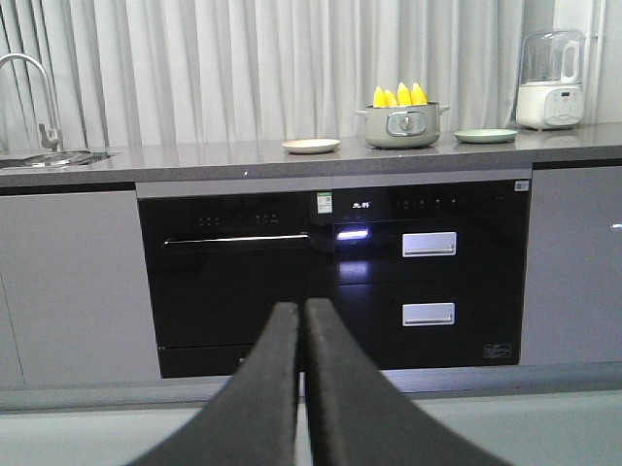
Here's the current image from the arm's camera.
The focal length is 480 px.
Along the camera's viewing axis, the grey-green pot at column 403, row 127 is 1.53 meters out.
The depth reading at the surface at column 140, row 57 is 1.91 meters.
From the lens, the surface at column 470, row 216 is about 1.40 meters away.
